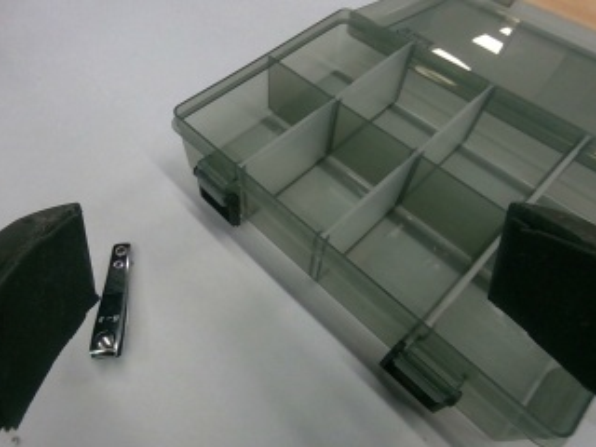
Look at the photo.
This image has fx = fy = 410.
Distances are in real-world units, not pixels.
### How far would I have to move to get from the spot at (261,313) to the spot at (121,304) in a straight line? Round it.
0.06 metres

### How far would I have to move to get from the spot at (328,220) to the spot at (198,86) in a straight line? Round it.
0.13 metres

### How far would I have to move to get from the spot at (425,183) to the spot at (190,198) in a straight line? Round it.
0.12 metres

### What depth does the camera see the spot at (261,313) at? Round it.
0.18 metres

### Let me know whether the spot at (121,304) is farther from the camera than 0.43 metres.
Nope

